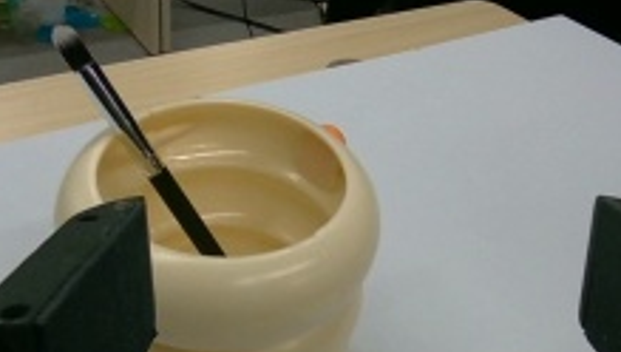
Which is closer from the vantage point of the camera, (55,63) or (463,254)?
(463,254)

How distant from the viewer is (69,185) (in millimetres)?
182

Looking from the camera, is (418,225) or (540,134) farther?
(540,134)

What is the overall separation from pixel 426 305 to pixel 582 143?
20.6cm

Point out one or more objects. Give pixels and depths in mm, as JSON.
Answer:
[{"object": "black brush", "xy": [131, 137], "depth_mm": 194}]

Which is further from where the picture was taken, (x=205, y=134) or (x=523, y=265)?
(x=523, y=265)

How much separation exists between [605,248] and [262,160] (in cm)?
15.5

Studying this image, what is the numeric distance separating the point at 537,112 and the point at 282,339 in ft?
1.096

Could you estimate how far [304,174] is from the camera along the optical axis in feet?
0.746

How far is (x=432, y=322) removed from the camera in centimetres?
28.1

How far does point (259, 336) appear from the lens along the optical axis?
0.554 ft

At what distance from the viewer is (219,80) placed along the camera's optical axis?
1.520 ft

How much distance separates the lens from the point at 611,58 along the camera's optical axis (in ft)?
1.750

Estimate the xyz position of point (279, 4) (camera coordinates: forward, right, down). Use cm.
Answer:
(206.4, -10.2, -57.2)

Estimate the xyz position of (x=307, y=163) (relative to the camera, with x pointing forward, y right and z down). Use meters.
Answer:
(0.224, -0.001, -0.005)

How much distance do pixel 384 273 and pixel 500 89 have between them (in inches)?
8.96

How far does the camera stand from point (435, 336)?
0.902 feet

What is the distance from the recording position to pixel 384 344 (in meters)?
0.267
